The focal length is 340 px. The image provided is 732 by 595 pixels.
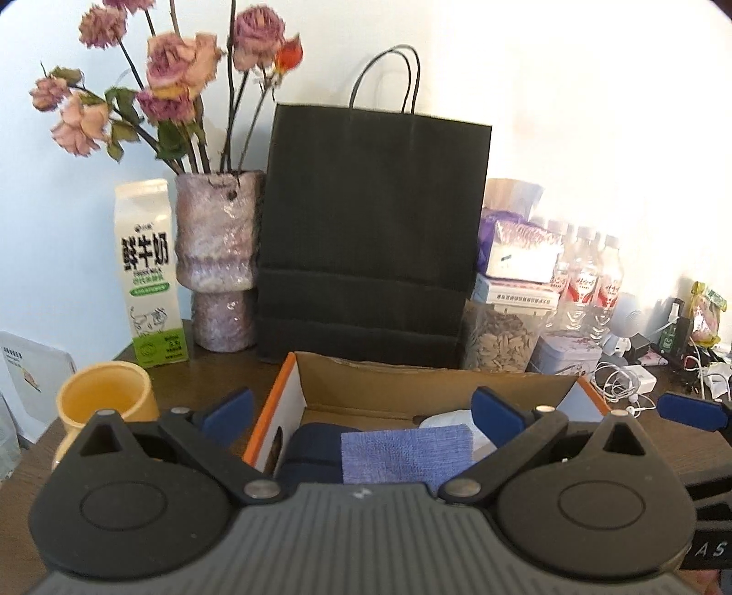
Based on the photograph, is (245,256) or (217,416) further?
(245,256)

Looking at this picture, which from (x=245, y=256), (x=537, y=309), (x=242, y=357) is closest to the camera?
(x=537, y=309)

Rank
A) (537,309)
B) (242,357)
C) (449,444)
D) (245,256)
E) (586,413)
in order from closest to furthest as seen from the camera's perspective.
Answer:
(449,444) → (586,413) → (537,309) → (245,256) → (242,357)

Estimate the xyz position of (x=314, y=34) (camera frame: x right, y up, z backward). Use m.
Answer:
(-0.073, 0.397, -0.381)

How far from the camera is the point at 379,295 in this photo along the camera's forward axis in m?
0.413

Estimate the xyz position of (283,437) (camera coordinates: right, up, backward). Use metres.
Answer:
(-0.070, -0.115, -0.276)

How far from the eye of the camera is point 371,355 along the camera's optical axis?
0.441 metres

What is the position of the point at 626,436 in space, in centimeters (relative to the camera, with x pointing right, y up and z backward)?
(7.4, -3.7, -7.0)

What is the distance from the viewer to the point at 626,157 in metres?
0.433

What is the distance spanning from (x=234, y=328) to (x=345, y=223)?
8.18 inches

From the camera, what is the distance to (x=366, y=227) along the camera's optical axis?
38.5cm

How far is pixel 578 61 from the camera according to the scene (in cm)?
37.5

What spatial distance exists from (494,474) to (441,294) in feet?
1.156

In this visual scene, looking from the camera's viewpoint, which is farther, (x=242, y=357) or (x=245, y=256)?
(x=242, y=357)

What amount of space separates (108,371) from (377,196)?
339 mm

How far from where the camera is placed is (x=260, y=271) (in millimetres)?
404

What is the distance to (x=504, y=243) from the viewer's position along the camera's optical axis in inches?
14.18

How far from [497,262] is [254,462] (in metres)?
0.319

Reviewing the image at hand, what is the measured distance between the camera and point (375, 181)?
1.201ft

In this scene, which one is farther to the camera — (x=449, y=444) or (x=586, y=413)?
(x=586, y=413)

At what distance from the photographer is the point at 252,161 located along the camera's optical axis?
0.436m

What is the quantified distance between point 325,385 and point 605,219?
21.15 inches

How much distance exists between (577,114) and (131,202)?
659 mm
